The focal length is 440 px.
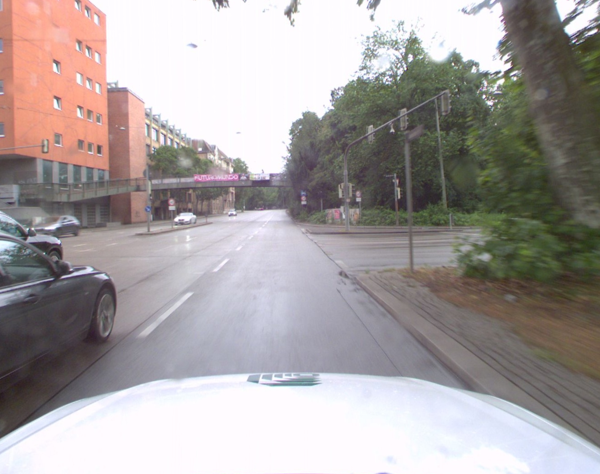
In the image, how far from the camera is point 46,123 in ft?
144

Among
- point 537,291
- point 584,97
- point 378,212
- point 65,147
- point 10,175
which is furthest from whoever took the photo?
point 65,147

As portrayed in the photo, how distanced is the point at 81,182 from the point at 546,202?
171ft

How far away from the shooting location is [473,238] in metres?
6.94

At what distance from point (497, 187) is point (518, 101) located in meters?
2.64

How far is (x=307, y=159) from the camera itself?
4982 cm

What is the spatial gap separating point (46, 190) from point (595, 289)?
4835 centimetres

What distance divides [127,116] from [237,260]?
55.4 m

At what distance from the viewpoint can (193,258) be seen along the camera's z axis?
14168mm

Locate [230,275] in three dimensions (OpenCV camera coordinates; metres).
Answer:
(-1.70, 0.88, 10.59)

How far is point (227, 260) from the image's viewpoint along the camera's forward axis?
13.5 metres

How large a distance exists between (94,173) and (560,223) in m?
54.7

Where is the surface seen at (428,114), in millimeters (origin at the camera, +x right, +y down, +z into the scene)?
(13285, -12720, 46240)

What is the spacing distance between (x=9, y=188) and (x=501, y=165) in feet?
142

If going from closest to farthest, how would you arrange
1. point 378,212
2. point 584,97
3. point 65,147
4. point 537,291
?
point 537,291
point 584,97
point 378,212
point 65,147

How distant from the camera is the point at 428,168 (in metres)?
38.3

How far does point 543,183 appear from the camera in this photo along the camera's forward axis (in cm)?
971

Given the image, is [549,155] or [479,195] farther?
[479,195]

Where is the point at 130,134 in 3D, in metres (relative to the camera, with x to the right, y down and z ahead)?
(-24.65, -14.79, 62.15)

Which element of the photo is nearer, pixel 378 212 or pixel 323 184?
pixel 378 212

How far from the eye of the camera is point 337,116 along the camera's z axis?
52.4 metres

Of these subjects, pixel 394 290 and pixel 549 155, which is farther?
pixel 549 155

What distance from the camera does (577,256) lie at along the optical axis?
687 cm
